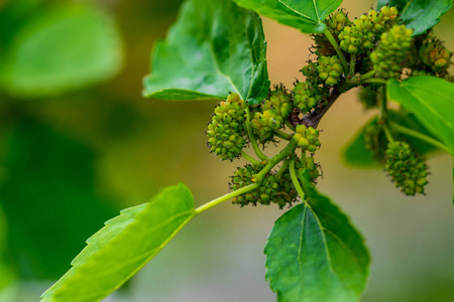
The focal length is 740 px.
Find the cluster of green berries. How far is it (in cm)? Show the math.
Location: (265, 189)
Edges: (231, 181), (297, 194)
Size in the image = √((297 − 231)² + (194 − 181)²) = 67 px
Actual size ≈ 1.4 cm
Depth = focal length × actual size / size in the image = 740 × 1.4 / 67 = 15.5 cm
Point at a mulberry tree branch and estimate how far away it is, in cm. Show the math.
Location: (317, 111)
Edges: (295, 126), (340, 93)
Size in the image = √((340 − 295)² + (126 − 93)²) = 56 px
Actual size ≈ 1.2 cm
Depth = focal length × actual size / size in the image = 740 × 1.2 / 56 = 15.9 cm
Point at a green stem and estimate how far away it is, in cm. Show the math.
Location: (256, 176)
Edges: (196, 213), (296, 147)
Size in the image = √((296 − 196)² + (213 − 147)²) = 120 px
Actual size ≈ 2.6 cm
Depth = focal length × actual size / size in the image = 740 × 2.6 / 120 = 16.0 cm
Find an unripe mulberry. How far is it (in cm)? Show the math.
Location: (227, 128)
Edges: (222, 159), (232, 94)
Size in the image = √((232 − 222)² + (159 − 94)²) = 66 px
Actual size ≈ 1.4 cm
Depth = focal length × actual size / size in the image = 740 × 1.4 / 66 = 15.7 cm
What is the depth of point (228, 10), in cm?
18.7
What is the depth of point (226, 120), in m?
0.16
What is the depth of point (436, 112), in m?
0.14
